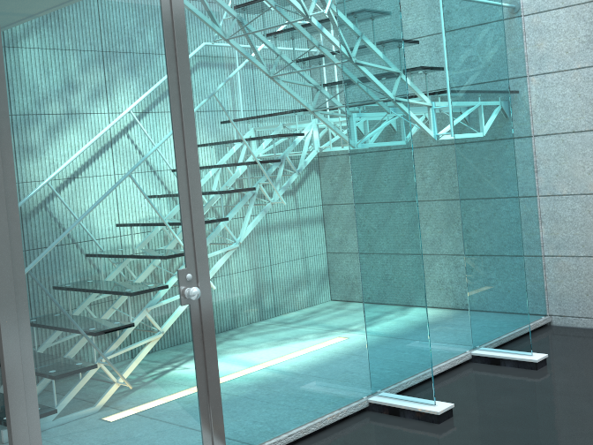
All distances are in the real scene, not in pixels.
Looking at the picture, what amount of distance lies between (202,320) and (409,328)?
1059 millimetres

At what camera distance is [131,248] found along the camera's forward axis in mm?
2943

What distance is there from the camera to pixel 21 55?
264 cm

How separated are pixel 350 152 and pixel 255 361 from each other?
112 centimetres

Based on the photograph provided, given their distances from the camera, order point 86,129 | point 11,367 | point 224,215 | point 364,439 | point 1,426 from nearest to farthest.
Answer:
point 11,367 → point 86,129 → point 224,215 → point 364,439 → point 1,426

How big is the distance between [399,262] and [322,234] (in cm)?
39

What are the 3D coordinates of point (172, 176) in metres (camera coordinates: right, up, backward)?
(-0.48, 0.18, -3.08)

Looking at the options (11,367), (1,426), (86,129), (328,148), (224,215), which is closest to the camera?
(11,367)

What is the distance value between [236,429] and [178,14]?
5.60 feet

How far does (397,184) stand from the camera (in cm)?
365

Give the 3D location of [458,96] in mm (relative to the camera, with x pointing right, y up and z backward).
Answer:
(932, 723, -4436)

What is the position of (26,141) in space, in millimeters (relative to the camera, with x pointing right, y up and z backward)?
(-907, 273, -2654)

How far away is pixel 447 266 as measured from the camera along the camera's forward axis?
4.41 m

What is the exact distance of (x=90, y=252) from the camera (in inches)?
111

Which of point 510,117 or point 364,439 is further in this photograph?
point 510,117

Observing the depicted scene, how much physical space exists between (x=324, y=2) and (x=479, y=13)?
1054 mm

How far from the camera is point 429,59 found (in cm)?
433

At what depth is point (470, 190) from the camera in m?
4.46

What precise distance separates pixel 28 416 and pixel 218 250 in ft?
3.15

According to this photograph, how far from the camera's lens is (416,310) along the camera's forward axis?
366 cm

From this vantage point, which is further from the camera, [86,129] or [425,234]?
[425,234]

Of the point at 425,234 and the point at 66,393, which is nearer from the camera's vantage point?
the point at 66,393

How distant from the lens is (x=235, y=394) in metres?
3.29
